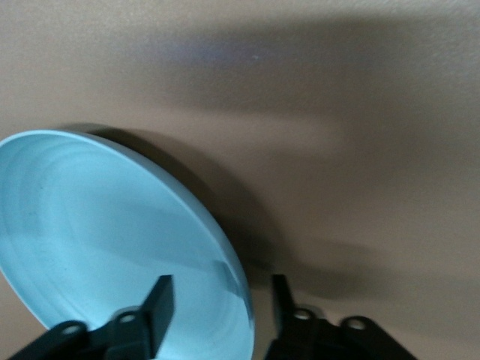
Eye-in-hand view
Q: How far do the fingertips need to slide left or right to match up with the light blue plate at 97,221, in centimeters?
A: Looks like 8.6 centimeters to the left.
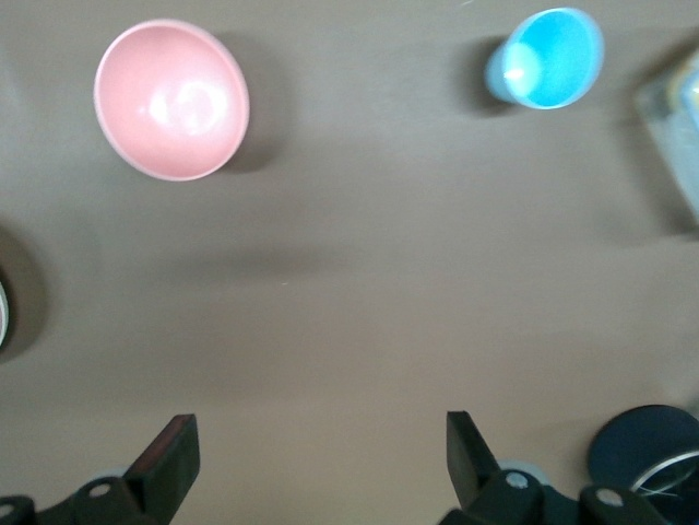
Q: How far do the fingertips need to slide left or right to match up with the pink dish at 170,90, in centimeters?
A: Looks like 16.6 centimeters to the left.
